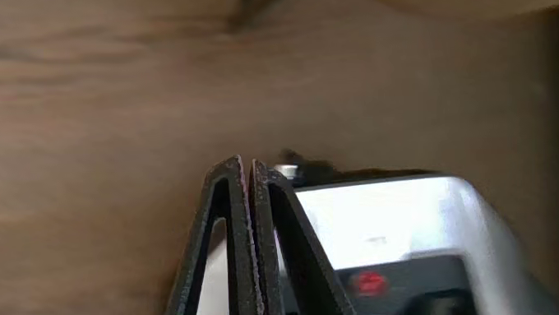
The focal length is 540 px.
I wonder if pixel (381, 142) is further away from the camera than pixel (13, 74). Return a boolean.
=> True
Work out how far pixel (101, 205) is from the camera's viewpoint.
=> 80.8 cm.
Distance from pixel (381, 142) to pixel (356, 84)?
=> I'd say 10.7 cm.
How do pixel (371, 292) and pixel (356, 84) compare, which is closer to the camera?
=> Pretty sure it's pixel (371, 292).
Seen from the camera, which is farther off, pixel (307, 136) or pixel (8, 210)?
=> Pixel (307, 136).
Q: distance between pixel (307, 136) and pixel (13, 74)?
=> Just about 46.8 cm.
